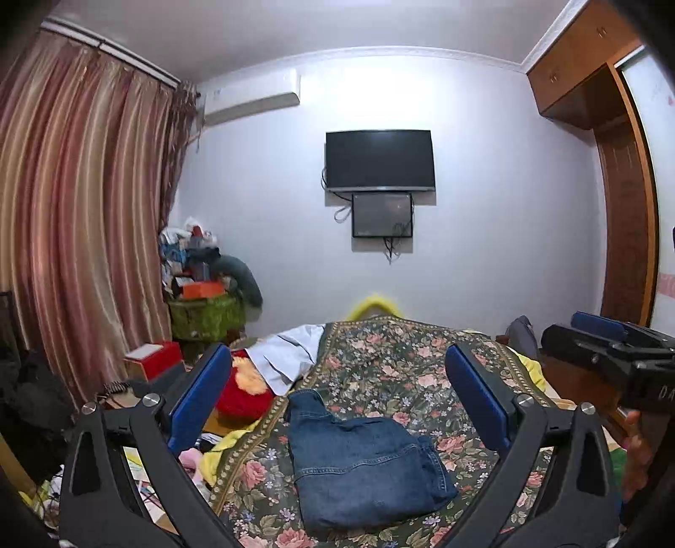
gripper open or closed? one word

open

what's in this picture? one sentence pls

A cluttered bedroom with folded blue denim on a floral-covered surface, gripper jaws in front, and screens on the far wall.

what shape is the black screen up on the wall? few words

flat rectangle

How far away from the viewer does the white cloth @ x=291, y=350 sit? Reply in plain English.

The camera is separated from the white cloth @ x=291, y=350 by 90.5 cm.

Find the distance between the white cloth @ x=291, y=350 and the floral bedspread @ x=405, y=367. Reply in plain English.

The white cloth @ x=291, y=350 and the floral bedspread @ x=405, y=367 sit about 41.0 cm from each other.

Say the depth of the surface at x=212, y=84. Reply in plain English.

The surface at x=212, y=84 is at a depth of 174.0 cm.

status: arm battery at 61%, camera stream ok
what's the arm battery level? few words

61%

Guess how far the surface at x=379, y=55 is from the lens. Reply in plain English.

Measured from the camera, the surface at x=379, y=55 is 155.1 cm away.

